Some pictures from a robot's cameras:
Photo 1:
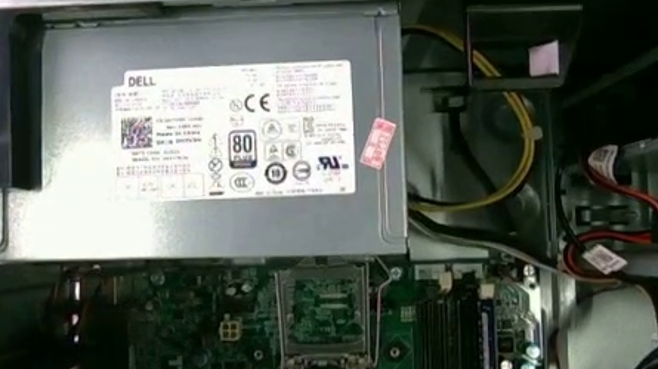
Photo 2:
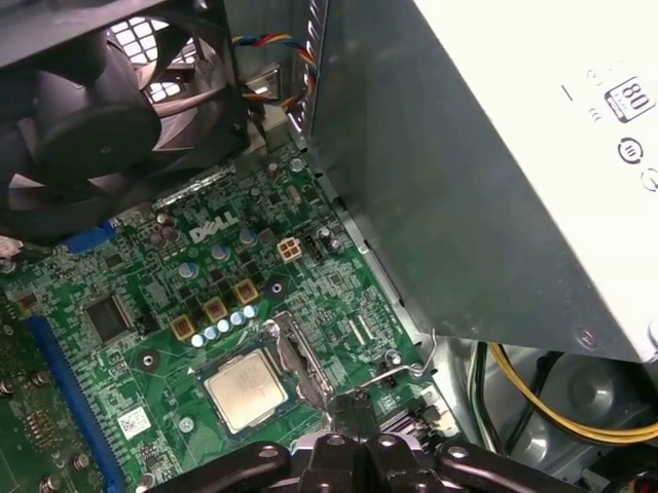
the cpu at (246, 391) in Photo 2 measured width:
0.034 m
